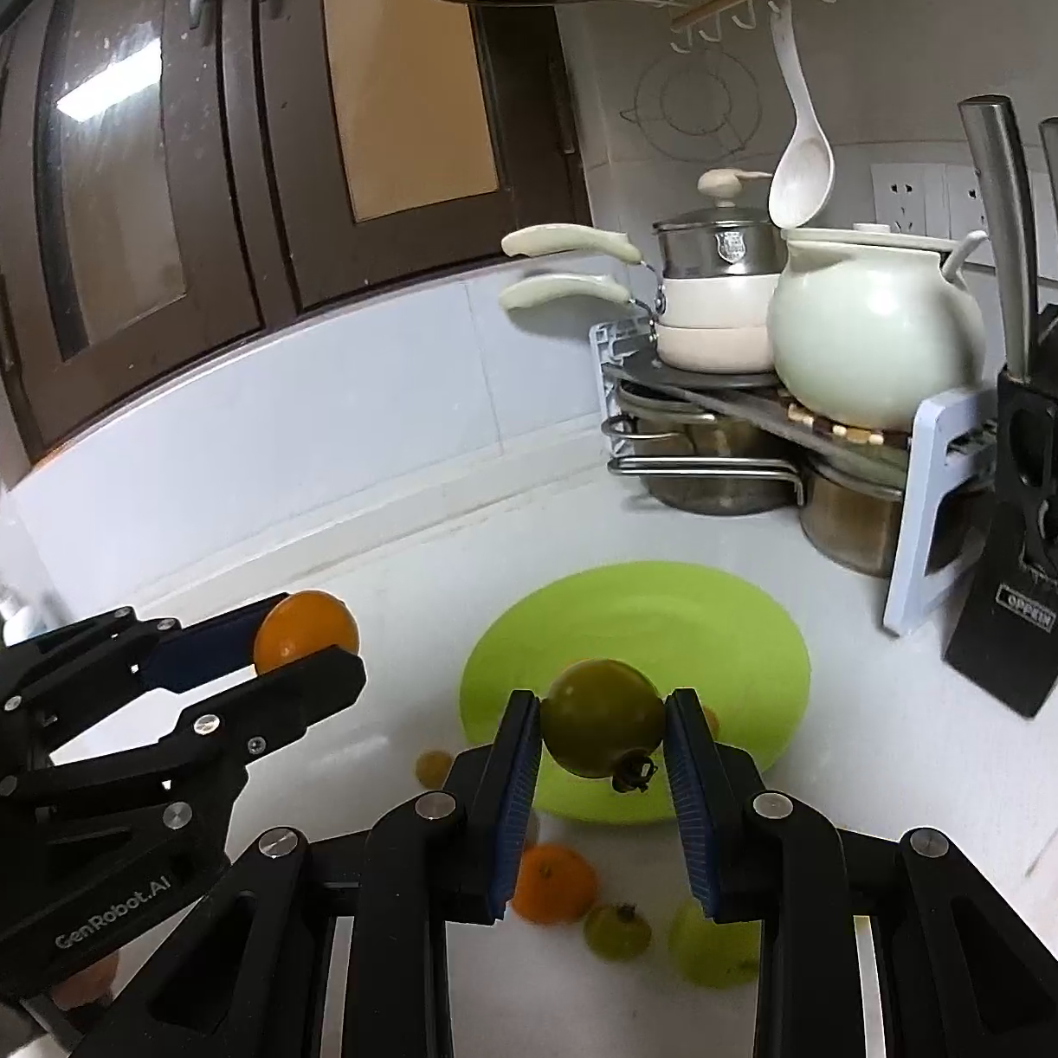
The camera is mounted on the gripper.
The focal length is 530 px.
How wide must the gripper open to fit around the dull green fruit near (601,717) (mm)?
28 mm.
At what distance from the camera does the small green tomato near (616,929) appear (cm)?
18.9 cm.
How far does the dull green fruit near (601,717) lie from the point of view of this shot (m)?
0.110 m.
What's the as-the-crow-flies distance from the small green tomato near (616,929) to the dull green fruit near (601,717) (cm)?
14.7 cm.
